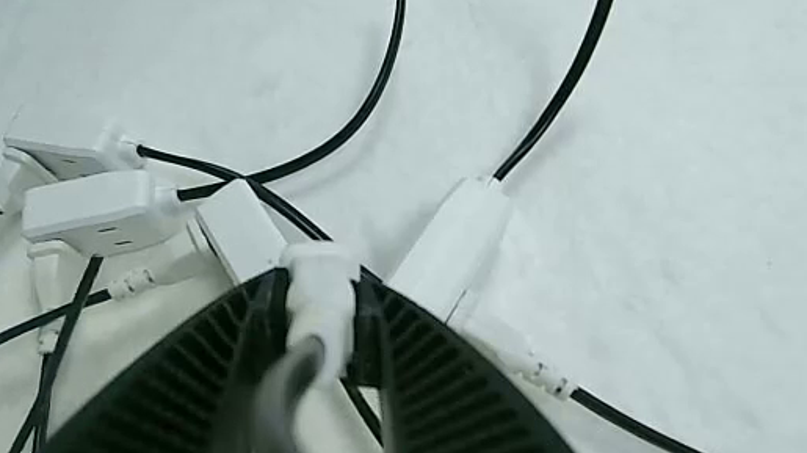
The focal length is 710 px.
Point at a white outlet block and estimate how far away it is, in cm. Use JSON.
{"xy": [102, 212], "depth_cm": 24.4}
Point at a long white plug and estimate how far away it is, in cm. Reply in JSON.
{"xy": [458, 246], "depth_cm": 21.2}
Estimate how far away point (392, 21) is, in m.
0.292
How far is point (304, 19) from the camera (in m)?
0.307
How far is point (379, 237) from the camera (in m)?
0.244
